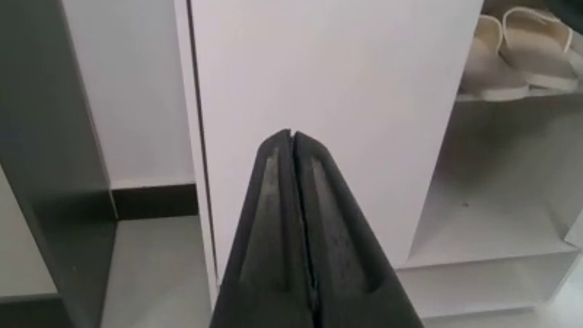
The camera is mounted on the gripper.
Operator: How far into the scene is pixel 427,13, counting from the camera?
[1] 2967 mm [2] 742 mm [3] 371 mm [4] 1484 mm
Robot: [3]
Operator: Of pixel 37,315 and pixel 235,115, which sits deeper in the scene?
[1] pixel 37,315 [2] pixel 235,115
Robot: [1]
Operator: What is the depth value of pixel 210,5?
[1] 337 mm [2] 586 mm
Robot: [1]
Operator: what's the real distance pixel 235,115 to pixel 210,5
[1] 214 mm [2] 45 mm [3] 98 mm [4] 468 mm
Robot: [3]
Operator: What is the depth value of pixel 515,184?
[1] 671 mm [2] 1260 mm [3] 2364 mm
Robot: [1]
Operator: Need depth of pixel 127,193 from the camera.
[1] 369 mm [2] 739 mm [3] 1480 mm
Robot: [2]
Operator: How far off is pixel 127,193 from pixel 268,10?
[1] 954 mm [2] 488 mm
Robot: [2]
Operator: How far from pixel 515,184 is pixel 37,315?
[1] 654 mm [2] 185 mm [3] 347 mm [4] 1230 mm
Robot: [1]
